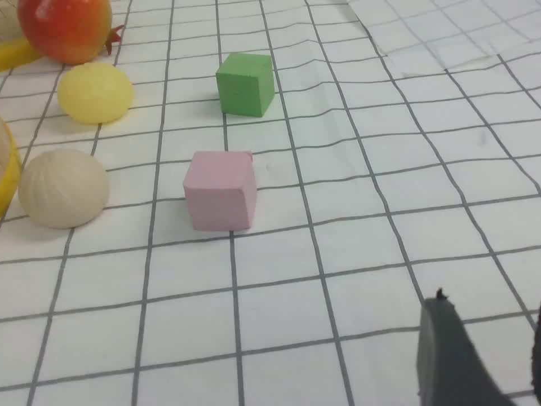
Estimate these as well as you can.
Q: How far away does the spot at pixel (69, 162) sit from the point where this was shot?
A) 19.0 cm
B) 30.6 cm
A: B
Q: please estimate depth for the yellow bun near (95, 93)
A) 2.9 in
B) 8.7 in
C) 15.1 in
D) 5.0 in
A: C
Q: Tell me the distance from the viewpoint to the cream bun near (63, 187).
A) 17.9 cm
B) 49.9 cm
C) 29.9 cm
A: C
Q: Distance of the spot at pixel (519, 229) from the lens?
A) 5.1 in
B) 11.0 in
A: B
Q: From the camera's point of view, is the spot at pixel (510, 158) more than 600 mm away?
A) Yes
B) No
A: B
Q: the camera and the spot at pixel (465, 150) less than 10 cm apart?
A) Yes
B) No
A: B
